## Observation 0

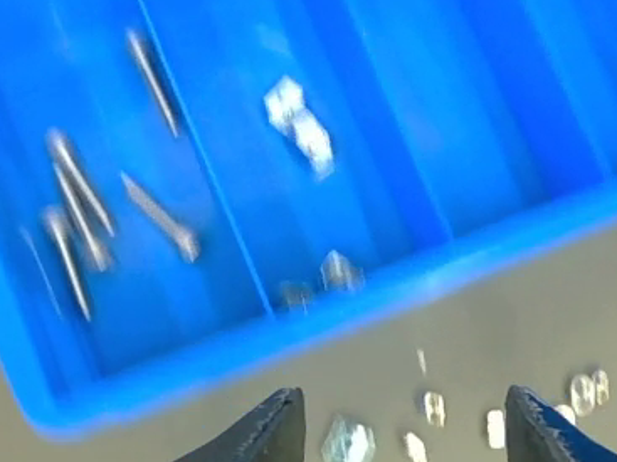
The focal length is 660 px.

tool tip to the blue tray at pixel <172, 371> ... 0.11 metres.
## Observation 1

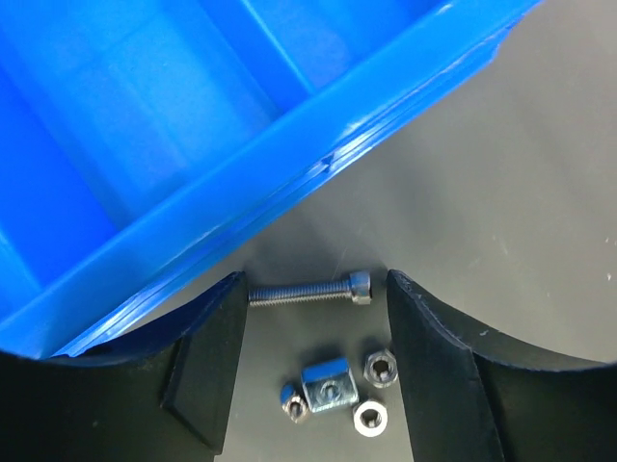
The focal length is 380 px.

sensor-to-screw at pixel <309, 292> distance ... 0.15 metres.
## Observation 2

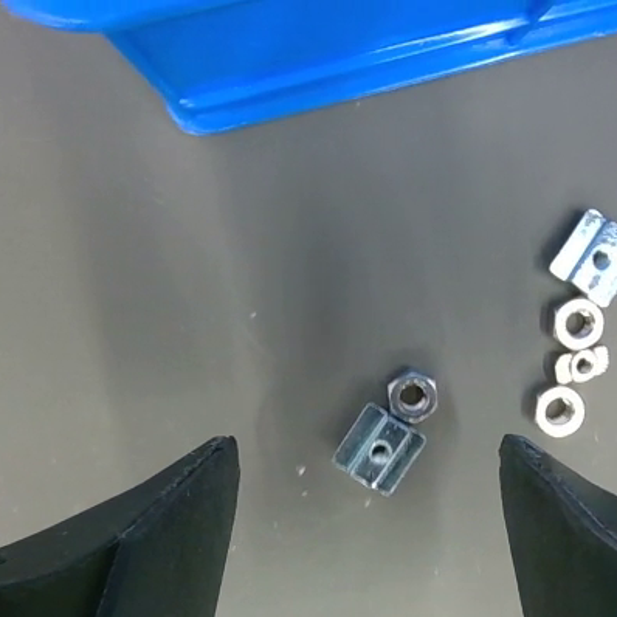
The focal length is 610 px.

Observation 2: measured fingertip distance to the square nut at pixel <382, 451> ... 0.02 metres.
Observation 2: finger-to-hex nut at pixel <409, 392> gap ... 0.03 metres.
